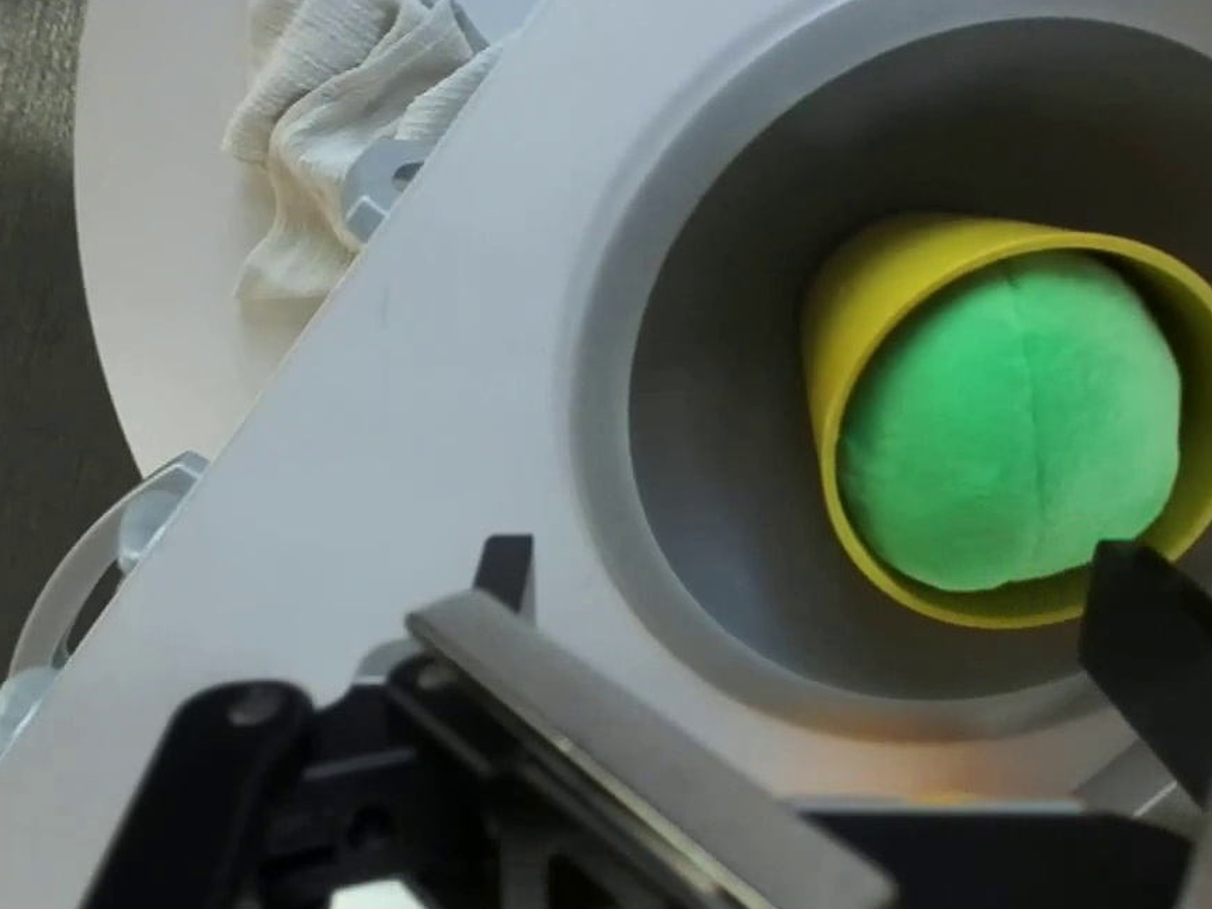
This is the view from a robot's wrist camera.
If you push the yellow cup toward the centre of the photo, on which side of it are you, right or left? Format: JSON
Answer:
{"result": "right"}
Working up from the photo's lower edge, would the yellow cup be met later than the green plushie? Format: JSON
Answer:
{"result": "yes"}
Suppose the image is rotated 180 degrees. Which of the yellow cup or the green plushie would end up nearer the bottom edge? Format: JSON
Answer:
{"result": "the yellow cup"}
